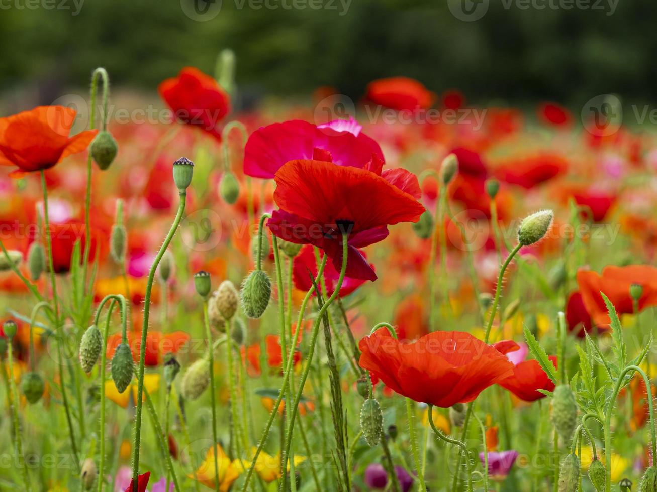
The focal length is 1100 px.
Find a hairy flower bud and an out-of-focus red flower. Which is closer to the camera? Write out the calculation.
Hairy flower bud: at (122, 367), depth ≈ 53.1 cm
Out-of-focus red flower: at (435, 366), depth ≈ 48.2 cm
Compare the depths: 48.2 < 53.1
Closer to the camera: out-of-focus red flower
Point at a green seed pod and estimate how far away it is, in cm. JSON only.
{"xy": [564, 412], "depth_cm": 49.4}
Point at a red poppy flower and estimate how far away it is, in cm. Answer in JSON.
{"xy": [342, 209], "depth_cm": 50.0}
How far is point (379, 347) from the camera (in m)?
0.49
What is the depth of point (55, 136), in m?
0.62
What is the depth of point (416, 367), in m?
0.48
